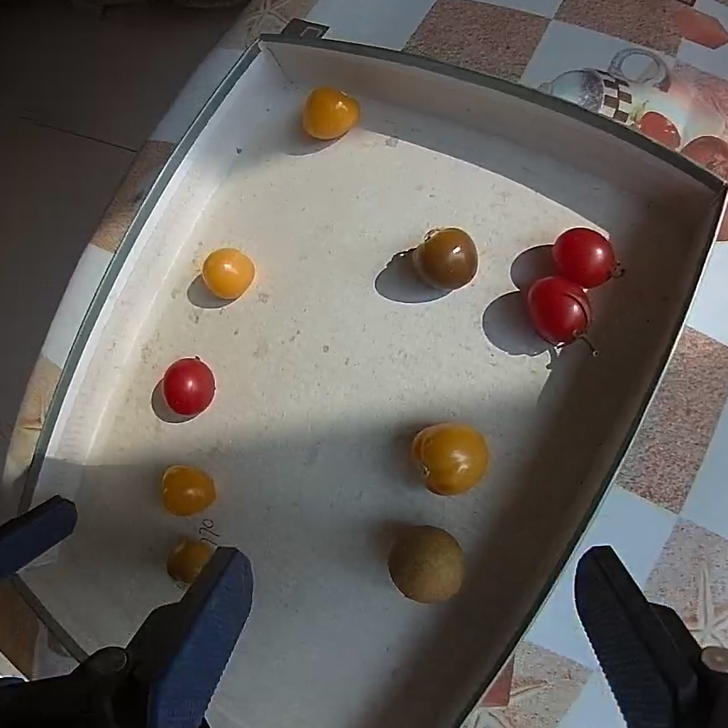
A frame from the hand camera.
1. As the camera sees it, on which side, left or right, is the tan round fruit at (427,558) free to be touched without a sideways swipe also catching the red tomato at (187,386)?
right
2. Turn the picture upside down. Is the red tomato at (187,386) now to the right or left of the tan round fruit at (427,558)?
right
